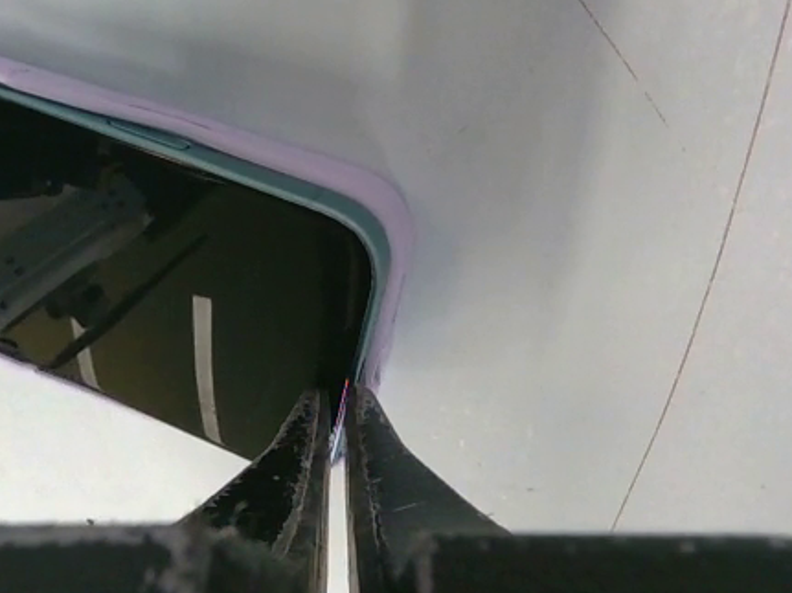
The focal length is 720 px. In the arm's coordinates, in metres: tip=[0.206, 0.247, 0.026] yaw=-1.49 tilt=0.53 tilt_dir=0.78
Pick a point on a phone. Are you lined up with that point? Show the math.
Phone: at (193, 268)
Where the gripper would land: (339, 380)
Offset right in the picture: about -0.031 m
Offset up in the picture: about 0.023 m
Picture right, in the arm's axes = (cos(yaw), sin(yaw)) = (cos(-1.49), sin(-1.49)) = (0.081, -0.997)
Picture up, in the arm's axes = (-sin(yaw), cos(yaw)) = (0.997, 0.081)
Move = offset right * picture right + offset up * picture up = -0.031 * (0.081, -0.997) + 0.023 * (0.997, 0.081) = (0.020, 0.033) m
Target = tip + move = (0.206, 0.247) + (0.020, 0.033) = (0.226, 0.280) m
Length of the move = sqrt(0.020^2 + 0.033^2) = 0.039 m
Lined up (within 0.02 m)? 0.039 >= 0.02, so no
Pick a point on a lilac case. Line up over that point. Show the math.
Lilac case: at (344, 180)
Where the gripper would land: (339, 380)
Offset right in the picture: about -0.001 m
Offset up in the picture: about 0.042 m
Picture right, in the arm's axes = (cos(yaw), sin(yaw)) = (cos(-1.49), sin(-1.49)) = (0.081, -0.997)
Picture up, in the arm's axes = (-sin(yaw), cos(yaw)) = (0.997, 0.081)
Move = offset right * picture right + offset up * picture up = -0.001 * (0.081, -0.997) + 0.042 * (0.997, 0.081) = (0.042, 0.004) m
Target = tip + move = (0.206, 0.247) + (0.042, 0.004) = (0.248, 0.251) m
Length of the move = sqrt(0.042^2 + 0.004^2) = 0.042 m
Lined up before the move (within 0.02 m)? 0.042 >= 0.02, so no
